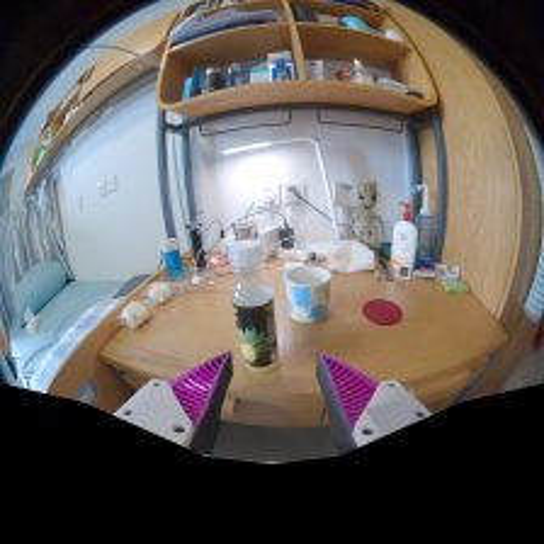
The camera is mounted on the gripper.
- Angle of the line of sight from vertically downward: 66°
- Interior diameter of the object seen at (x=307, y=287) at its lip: 7 centimetres
